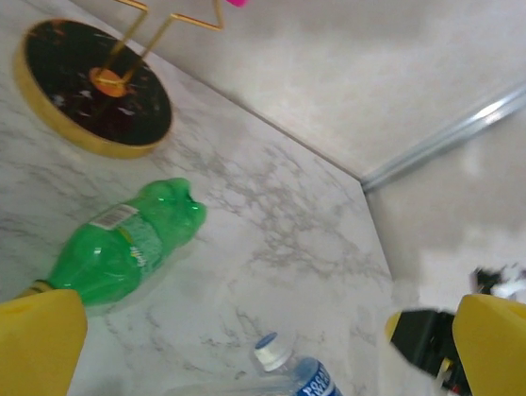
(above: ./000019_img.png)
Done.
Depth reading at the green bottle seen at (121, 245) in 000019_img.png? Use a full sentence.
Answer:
In camera coordinates, the green bottle seen at (121, 245) in 000019_img.png has a depth of 0.250m.
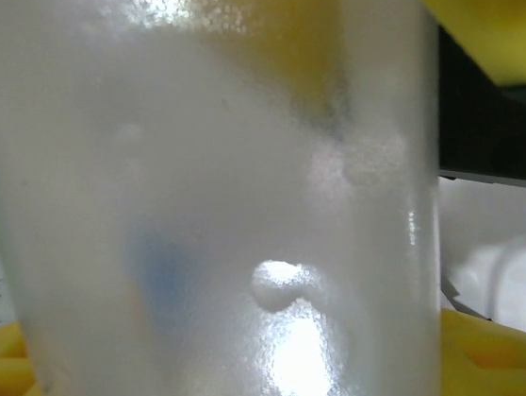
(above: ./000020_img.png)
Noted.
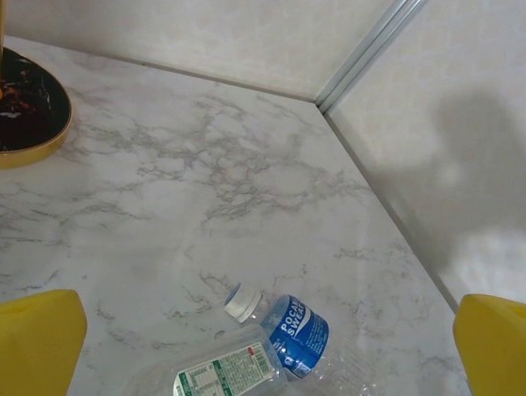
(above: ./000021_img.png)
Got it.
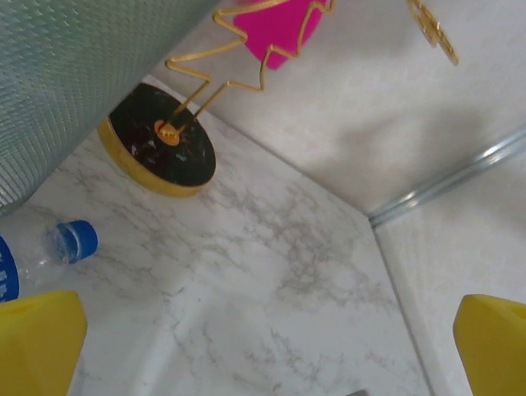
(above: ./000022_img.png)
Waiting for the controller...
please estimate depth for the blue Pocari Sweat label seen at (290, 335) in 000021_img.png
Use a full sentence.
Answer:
The distance from the camera to the blue Pocari Sweat label seen at (290, 335) in 000021_img.png comes out to 0.307m.
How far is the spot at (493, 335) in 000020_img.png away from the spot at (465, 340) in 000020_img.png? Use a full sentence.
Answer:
The spot at (493, 335) in 000020_img.png and the spot at (465, 340) in 000020_img.png sit about 0.006m from each other.
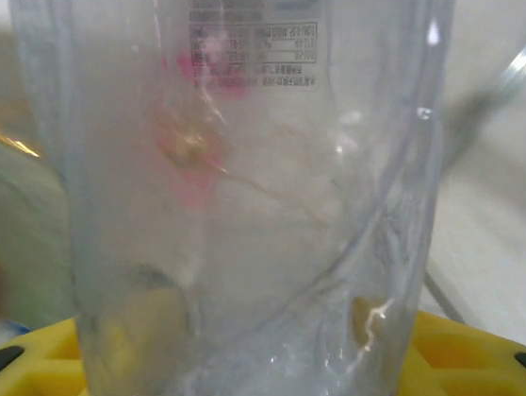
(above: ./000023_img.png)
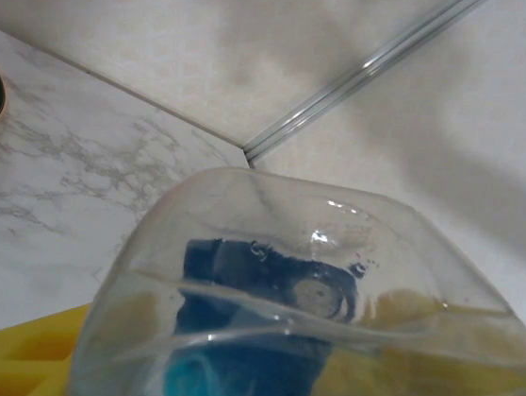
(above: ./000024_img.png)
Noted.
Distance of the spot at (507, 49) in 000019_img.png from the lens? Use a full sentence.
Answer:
The distance between the lens and the spot at (507, 49) in 000019_img.png is 0.581m.
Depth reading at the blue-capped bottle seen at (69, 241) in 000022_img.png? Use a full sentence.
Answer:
From where the picture was taken, the blue-capped bottle seen at (69, 241) in 000022_img.png is about 0.268m away.
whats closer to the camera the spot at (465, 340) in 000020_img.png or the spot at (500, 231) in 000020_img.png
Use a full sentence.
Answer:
Of the two, the spot at (465, 340) in 000020_img.png and the spot at (500, 231) in 000020_img.png, the one nearest the camera is the spot at (465, 340) in 000020_img.png.
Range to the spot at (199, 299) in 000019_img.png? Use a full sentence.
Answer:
The range from the camera to the spot at (199, 299) in 000019_img.png is 0.349m.
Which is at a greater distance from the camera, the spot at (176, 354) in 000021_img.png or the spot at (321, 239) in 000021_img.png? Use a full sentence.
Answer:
Of the spot at (176, 354) in 000021_img.png and the spot at (321, 239) in 000021_img.png, the one sitting further away is the spot at (321, 239) in 000021_img.png.
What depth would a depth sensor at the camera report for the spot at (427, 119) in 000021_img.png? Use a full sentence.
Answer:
The camera depth at the spot at (427, 119) in 000021_img.png is 0.657m.
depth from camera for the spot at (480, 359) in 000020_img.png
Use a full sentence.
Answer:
The camera is separated from the spot at (480, 359) in 000020_img.png by 0.068m.
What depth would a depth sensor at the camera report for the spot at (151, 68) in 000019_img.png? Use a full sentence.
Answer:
The picture puts the spot at (151, 68) in 000019_img.png at a depth of 0.467m.
